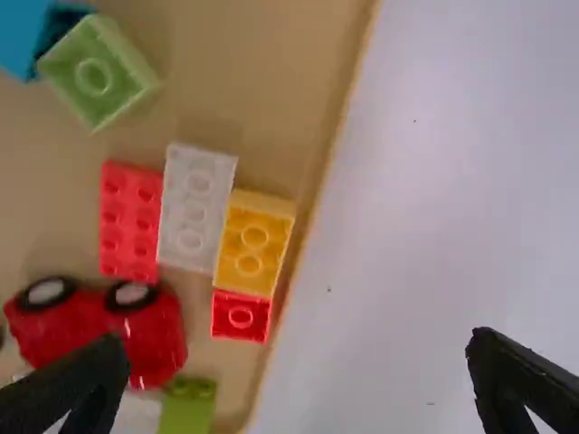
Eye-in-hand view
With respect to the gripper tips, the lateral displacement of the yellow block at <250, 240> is 2 centimeters left.
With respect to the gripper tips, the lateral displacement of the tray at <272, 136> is 1 centimeter left.
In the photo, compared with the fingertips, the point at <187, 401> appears lower.
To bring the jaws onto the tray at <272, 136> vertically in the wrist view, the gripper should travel 4 centimeters up.
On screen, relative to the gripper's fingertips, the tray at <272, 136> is higher.
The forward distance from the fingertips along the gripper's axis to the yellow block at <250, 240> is 7 centimeters.
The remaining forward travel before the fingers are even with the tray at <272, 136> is 9 centimeters.
